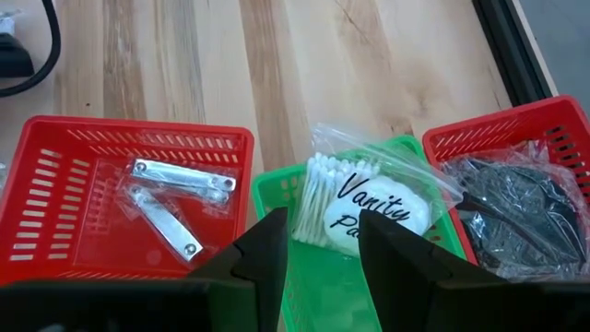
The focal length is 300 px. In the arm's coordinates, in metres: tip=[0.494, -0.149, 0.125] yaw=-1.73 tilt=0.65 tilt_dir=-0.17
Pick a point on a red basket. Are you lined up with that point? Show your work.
Red basket: pixel (55, 184)
Going straight down, the gripper lands at: (308, 237)
Offset right in the picture ≈ -0.183 m
Offset up in the picture ≈ 0.034 m
Picture right, in the arm's axes = (cos(yaw), sin(yaw)) = (cos(-1.73), sin(-1.73)) = (-0.159, -0.987)
Picture up, in the arm's axes = (-sin(yaw), cos(yaw)) = (0.987, -0.159)
Move = offset right · picture right + offset up · picture up = -0.183 · (-0.159, -0.987) + 0.034 · (0.987, -0.159) = (0.063, 0.175) m
Target = tip + move = (0.494, -0.149) + (0.063, 0.175) = (0.557, 0.026) m
Length of the move = √(0.063² + 0.175²) = 0.186 m
Lined up (within 0.02 m)? 0.186 ≥ 0.02, so no
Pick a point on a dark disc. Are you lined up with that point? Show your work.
Dark disc: pixel (516, 207)
Going straight down, the gripper lands at: (308, 237)
Offset right in the picture ≈ 0.142 m
Offset up in the picture ≈ 0.020 m
Picture right, in the arm's axes = (cos(yaw), sin(yaw)) = (cos(-1.73), sin(-1.73)) = (-0.159, -0.987)
Picture up, in the arm's axes = (-sin(yaw), cos(yaw)) = (0.987, -0.159)
Move = offset right · picture right + offset up · picture up = 0.142 · (-0.159, -0.987) + 0.020 · (0.987, -0.159) = (-0.003, -0.143) m
Target = tip + move = (0.494, -0.149) + (-0.003, -0.143) = (0.491, -0.292) m
Length of the move = √((-0.003)² + (-0.143)²) = 0.143 m
Lined up (within 0.02 m)? 0.143 ≥ 0.02, so no
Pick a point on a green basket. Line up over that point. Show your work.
Green basket: pixel (276, 188)
Going straight down, the gripper lands at: (308, 237)
Offset right in the picture ≈ -0.023 m
Offset up in the picture ≈ 0.030 m
Picture right, in the arm's axes = (cos(yaw), sin(yaw)) = (cos(-1.73), sin(-1.73)) = (-0.159, -0.987)
Picture up, in the arm's axes = (-sin(yaw), cos(yaw)) = (0.987, -0.159)
Move = offset right · picture right + offset up · picture up = -0.023 · (-0.159, -0.987) + 0.030 · (0.987, -0.159) = (0.033, 0.018) m
Target = tip + move = (0.494, -0.149) + (0.033, 0.018) = (0.527, -0.131) m
Length of the move = √(0.033² + 0.018²) = 0.038 m
Lined up before the move (within 0.02 m)? 0.038 ≥ 0.02, so no
